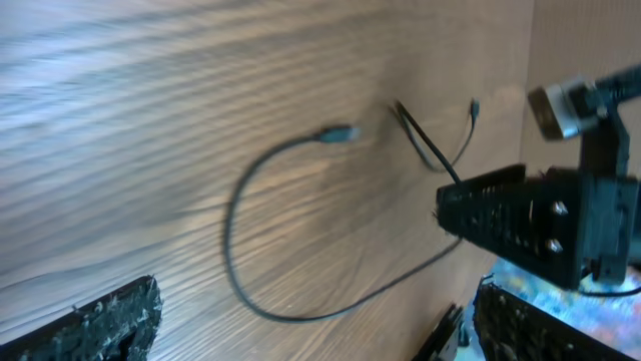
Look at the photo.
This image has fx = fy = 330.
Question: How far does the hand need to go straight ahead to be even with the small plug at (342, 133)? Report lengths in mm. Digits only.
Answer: 206

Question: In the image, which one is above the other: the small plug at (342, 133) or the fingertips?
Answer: the small plug at (342, 133)

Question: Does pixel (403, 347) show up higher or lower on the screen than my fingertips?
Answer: lower

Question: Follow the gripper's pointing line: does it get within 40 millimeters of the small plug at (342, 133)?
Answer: yes

